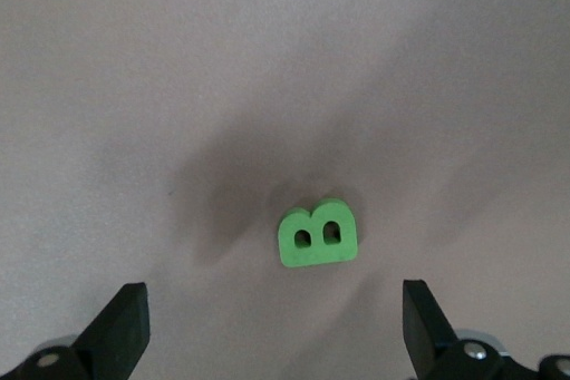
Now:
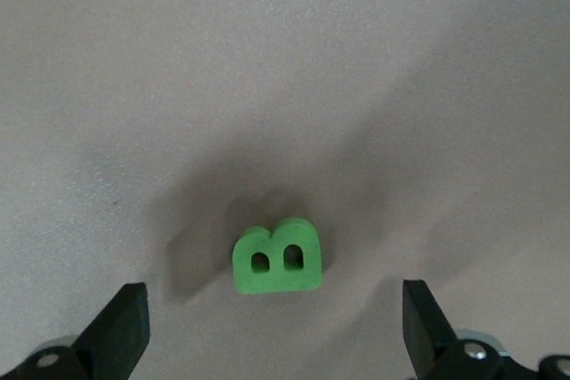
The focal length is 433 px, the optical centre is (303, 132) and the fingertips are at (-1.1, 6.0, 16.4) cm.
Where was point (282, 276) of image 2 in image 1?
[323, 250]
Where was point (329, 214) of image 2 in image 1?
[353, 191]
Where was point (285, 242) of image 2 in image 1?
[323, 219]
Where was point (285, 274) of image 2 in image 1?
[324, 248]
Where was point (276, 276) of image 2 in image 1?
[317, 250]
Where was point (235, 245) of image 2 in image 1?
[280, 225]
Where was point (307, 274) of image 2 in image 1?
[344, 247]
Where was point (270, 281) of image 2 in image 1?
[312, 255]
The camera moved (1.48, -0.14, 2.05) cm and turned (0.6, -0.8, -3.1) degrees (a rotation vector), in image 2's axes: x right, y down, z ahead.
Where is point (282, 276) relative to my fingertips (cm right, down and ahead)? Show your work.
Match in image 1: (323, 250)
Lens distortion: small
With the camera's turn undone = (323, 250) rotated by (-0.6, 0.8, 3.1) degrees = (323, 256)
Disparity in x = 323 - 282 = 41 px
Pixels from centre = 323 - 303 = 20 px
Depth = (focal length × move right - pixels from centre × move ahead) / disparity = (433 × 1.48 - 20 × 2.05) / 41 = (640.84 - 41) / 41 = 599.84 / 41 = 14.6 cm
Right of the camera = (x - centre x) × depth / focal length = (282 - 303) × 14.6 / 433 = -0.7 cm
Down from the camera = (y - centre y) × depth / focal length = (276 - 132) × 14.6 / 433 = 4.9 cm
Offset = (right, down, depth) - fingertips = (-0.7, 4.9, 14.6) - (-1.1, 6.0, 16.4) = (0.4, -1.1, -1.8) cm
Between the fingers? maybe
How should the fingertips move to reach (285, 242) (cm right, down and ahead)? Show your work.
Match in image 1: (323, 219)
Lens distortion: small
With the camera's turn undone = (323, 219) rotated by (-0.6, 0.8, 3.1) degrees = (324, 225)
Disparity in x = 324 - 285 = 39 px
Pixels from centre = 324 - 303 = 21 px
Depth = (focal length × move right - pixels from centre × move ahead) / disparity = (433 × 1.48 - 21 × 2.05) / 39 = (640.84 - 43.05) / 39 = 597.79 / 39 = 15.3 cm
Right of the camera = (x - centre x) × depth / focal length = (285 - 303) × 15.3 / 433 = -0.6 cm
Down from the camera = (y - centre y) × depth / focal length = (242 - 132) × 15.3 / 433 = 3.9 cm
Offset = (right, down, depth) - fingertips = (-0.6, 3.9, 15.3) - (-1.1, 6.0, 16.4) = (0.5, -2.1, -1.1) cm
Between the fingers? no
